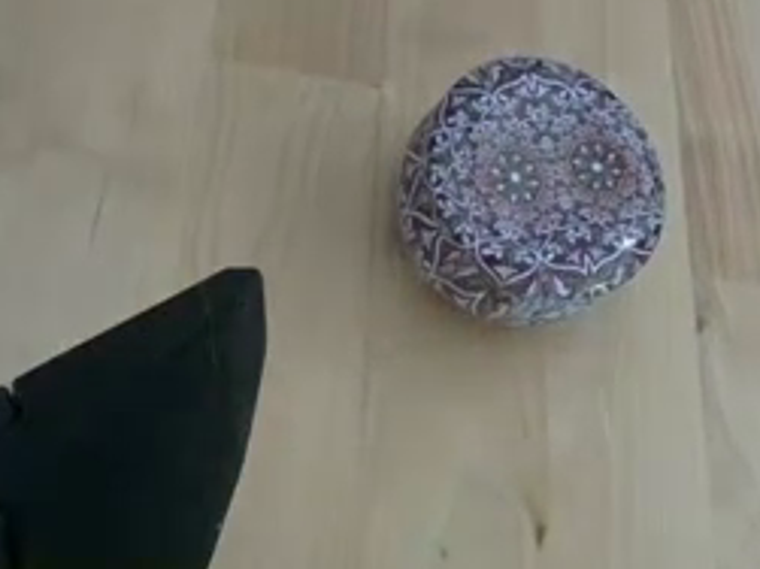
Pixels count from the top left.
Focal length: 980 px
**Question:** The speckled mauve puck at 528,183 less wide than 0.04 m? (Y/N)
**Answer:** N

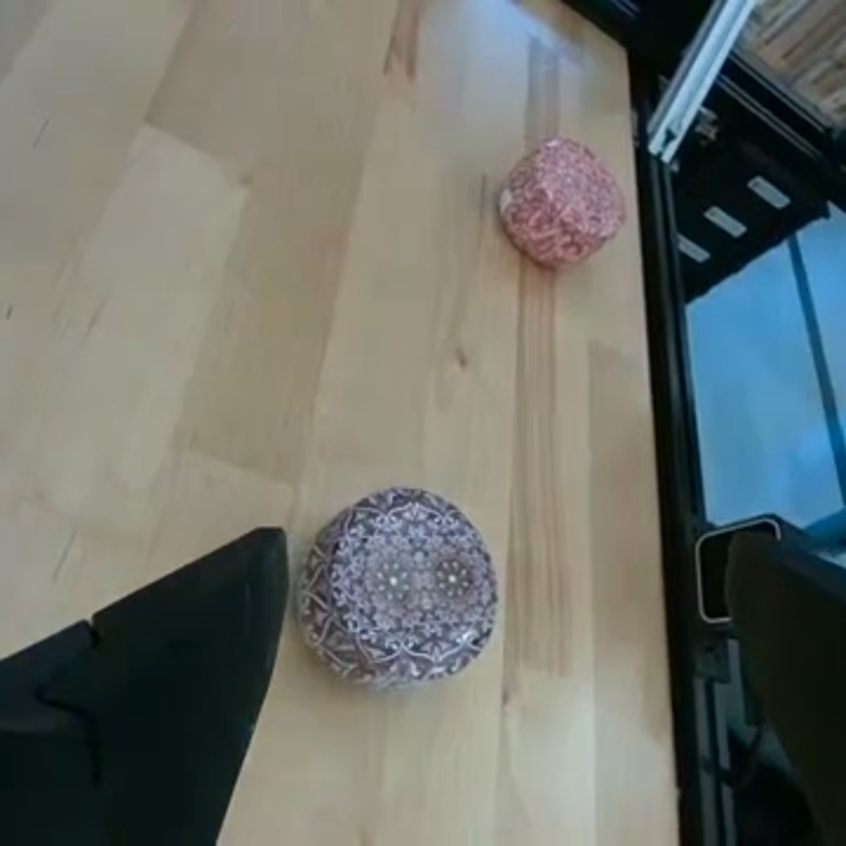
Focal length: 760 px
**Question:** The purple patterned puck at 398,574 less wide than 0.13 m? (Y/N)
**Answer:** Y

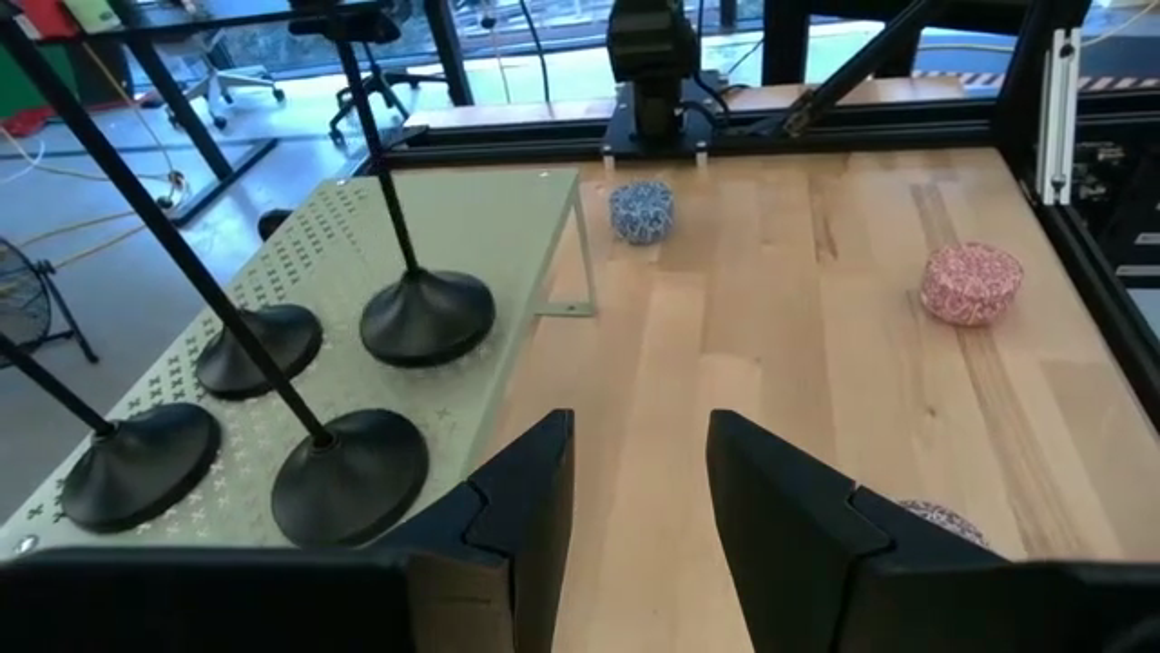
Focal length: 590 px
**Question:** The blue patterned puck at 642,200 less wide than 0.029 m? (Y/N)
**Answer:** N

